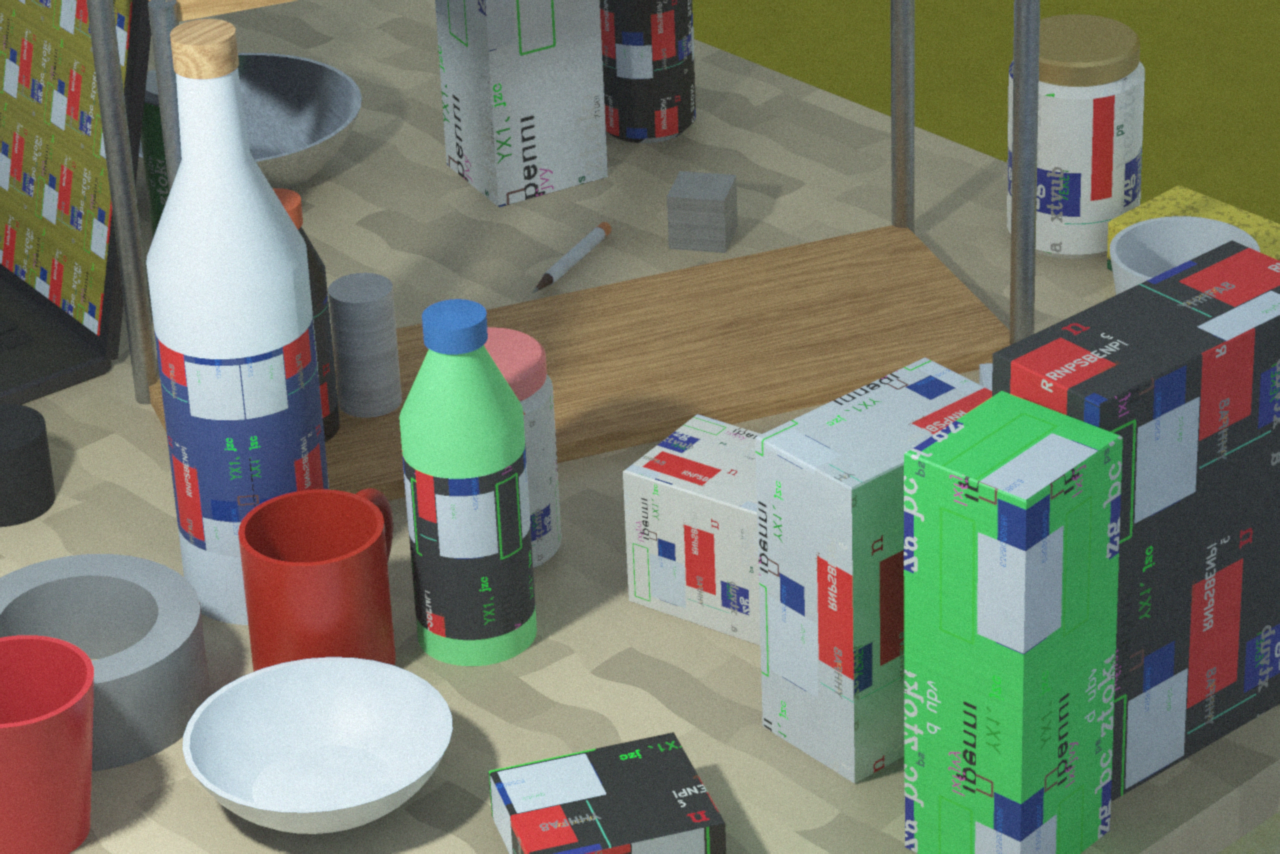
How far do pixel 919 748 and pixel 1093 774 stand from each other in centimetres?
7.9

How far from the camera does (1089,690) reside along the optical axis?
1.572m

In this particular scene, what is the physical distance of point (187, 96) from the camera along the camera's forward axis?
1.685m

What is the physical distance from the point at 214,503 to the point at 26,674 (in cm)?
15.5

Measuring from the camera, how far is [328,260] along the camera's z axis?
2.135m

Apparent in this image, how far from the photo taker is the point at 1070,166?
2065mm

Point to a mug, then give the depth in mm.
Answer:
(318,577), 1703 mm

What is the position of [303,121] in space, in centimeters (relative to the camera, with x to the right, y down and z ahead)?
(-20.8, -18.9, 226.3)

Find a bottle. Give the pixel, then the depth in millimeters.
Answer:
(467, 496), 1713 millimeters

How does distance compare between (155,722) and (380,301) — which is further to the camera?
(380,301)

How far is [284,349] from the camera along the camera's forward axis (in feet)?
5.691

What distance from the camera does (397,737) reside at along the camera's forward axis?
169.2 centimetres

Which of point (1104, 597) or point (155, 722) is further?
point (155, 722)

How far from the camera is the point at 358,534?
176.0 centimetres

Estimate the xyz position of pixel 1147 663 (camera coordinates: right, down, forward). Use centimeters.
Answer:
(22.5, 10.5, 162.3)

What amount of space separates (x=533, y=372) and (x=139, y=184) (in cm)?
53.4

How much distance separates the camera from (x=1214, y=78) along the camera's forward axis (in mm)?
4517

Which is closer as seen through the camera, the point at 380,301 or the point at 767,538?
the point at 767,538

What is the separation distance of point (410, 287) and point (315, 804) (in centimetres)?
50.8
